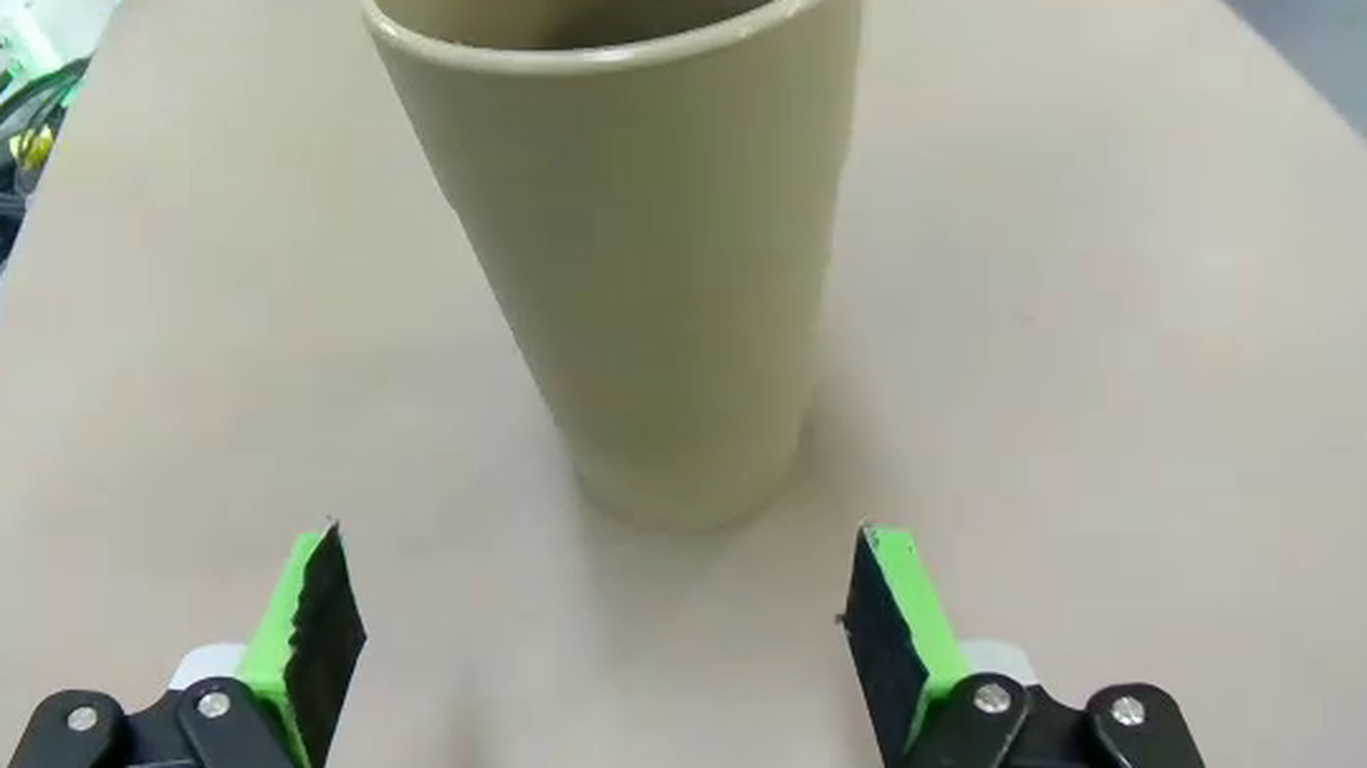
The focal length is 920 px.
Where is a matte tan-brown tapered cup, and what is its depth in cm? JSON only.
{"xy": [612, 21], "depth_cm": 20.2}
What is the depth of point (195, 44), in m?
0.466
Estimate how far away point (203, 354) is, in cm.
30.8
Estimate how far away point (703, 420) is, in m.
0.189
